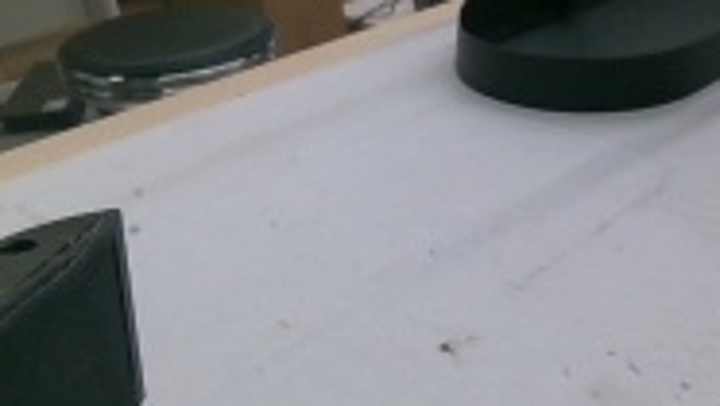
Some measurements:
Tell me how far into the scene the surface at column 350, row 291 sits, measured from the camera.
307 mm or so.

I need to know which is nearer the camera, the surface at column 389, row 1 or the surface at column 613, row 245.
The surface at column 613, row 245 is closer to the camera.

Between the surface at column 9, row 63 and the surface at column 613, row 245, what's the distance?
Somewhere around 2089 mm.

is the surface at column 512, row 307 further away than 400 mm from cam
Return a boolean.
False

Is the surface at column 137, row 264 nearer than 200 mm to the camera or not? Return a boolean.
False

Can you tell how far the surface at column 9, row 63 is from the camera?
Close to 2145 mm.

